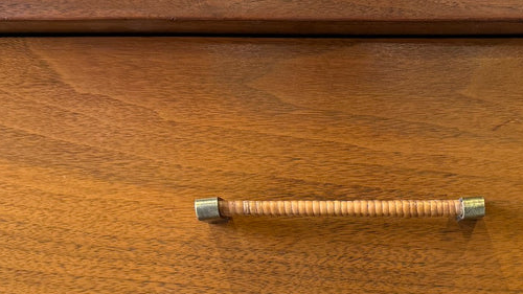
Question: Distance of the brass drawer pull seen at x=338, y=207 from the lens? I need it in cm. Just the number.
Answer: 48.3

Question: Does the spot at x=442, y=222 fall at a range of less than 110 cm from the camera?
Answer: yes

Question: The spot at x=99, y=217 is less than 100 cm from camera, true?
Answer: yes

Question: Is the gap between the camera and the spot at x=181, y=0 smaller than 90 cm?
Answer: yes

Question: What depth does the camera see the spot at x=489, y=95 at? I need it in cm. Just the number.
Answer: 49.9

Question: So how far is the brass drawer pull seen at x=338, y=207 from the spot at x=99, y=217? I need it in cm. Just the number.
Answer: 11.6

